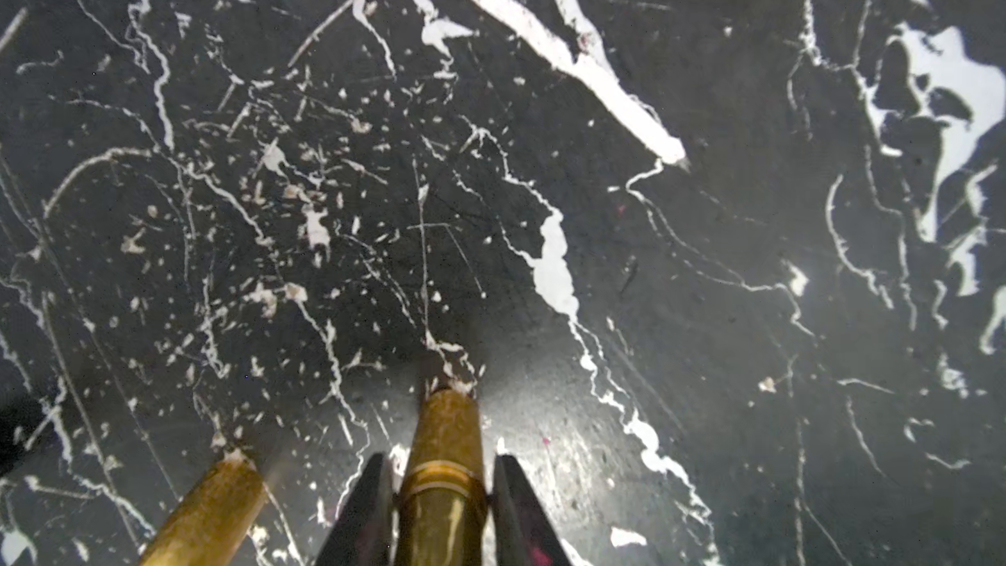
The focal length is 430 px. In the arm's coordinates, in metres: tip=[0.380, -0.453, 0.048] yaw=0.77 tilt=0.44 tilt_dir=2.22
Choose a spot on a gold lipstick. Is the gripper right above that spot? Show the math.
Gold lipstick: pixel (442, 500)
Spot straight below the gripper: (448, 479)
Offset right in the picture ≈ -0.001 m
Offset up in the picture ≈ 0.003 m
Picture right, in the arm's axes = (cos(yaw), sin(yaw)) = (cos(0.77), sin(0.77)) = (0.718, 0.696)
Picture up, in the arm's axes = (-sin(yaw), cos(yaw)) = (-0.696, 0.718)
Move = offset right × picture right + offset up × picture up = -0.001 × (0.718, 0.696) + 0.003 × (-0.696, 0.718) = (-0.003, 0.001) m
Goal = tip + move = (0.380, -0.453) + (-0.003, 0.001) = (0.377, -0.452) m
Length of the move = √((-0.003)² + 0.001²) = 0.003 m
Lined up (within 0.02 m)? 0.003 < 0.02, so yes
